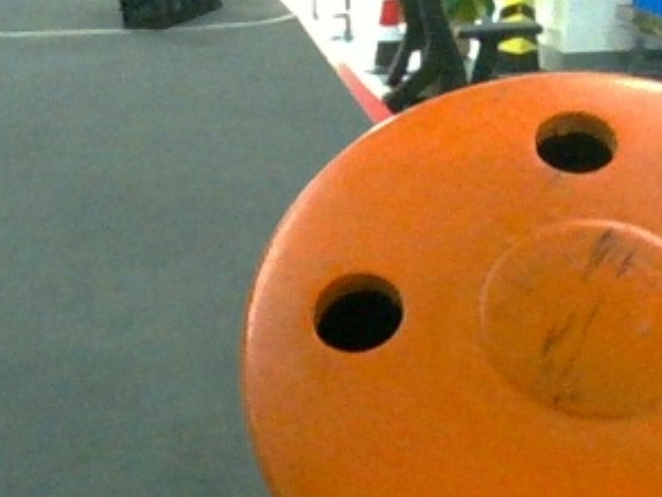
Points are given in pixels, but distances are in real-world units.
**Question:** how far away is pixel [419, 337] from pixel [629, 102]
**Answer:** 2.5 centimetres

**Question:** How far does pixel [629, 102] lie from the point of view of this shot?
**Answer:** 7.0 centimetres

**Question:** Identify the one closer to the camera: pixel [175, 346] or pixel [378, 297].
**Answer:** pixel [378, 297]

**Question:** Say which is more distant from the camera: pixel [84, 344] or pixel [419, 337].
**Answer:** pixel [84, 344]

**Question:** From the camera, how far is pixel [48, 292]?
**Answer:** 66.8 centimetres

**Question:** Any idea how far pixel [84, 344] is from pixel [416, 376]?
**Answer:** 55.7 centimetres

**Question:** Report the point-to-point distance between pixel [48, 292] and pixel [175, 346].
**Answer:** 13.2 centimetres

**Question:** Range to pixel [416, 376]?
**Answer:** 6.4 centimetres

